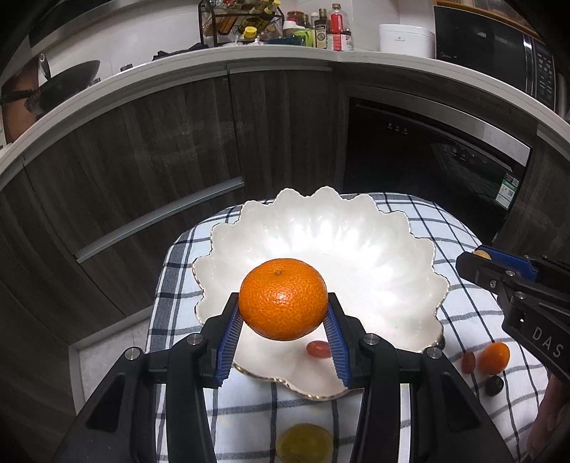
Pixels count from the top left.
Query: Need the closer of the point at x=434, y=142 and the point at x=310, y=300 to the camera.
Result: the point at x=310, y=300
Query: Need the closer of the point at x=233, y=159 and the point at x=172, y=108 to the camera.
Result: the point at x=172, y=108
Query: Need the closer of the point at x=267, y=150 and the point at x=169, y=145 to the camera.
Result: the point at x=169, y=145
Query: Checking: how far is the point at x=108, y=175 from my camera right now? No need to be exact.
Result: 16 in
